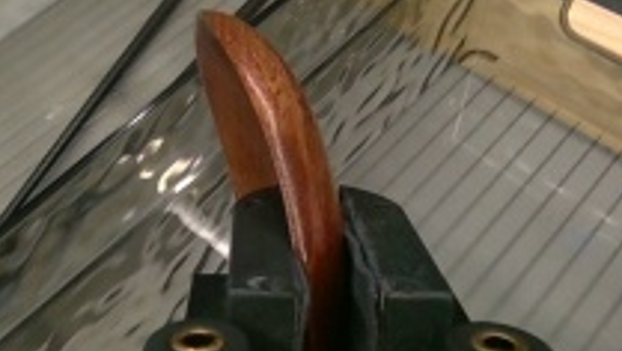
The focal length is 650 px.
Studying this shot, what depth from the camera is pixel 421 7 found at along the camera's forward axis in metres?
0.241

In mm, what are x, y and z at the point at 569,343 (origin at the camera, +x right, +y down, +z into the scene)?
(89, 58, 232)

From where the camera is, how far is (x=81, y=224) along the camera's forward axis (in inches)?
7.59

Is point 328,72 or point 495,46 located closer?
point 328,72

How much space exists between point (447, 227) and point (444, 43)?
0.079m

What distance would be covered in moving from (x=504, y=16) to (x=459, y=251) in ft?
0.337

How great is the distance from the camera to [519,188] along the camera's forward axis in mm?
266

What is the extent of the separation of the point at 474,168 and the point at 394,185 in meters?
0.034

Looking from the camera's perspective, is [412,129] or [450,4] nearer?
[450,4]

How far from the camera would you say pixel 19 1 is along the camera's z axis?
309mm

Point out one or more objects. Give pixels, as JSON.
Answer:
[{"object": "wooden spoon", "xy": [272, 132]}]

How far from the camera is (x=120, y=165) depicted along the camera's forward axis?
0.193m

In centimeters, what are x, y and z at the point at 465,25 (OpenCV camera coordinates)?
(6.6, -6.5, 28.7)

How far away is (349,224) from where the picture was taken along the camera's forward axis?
9.1 centimetres

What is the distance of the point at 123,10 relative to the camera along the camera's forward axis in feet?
1.057

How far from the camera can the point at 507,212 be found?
0.260m

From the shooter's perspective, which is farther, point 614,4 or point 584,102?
point 584,102

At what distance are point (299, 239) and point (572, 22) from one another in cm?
22.1
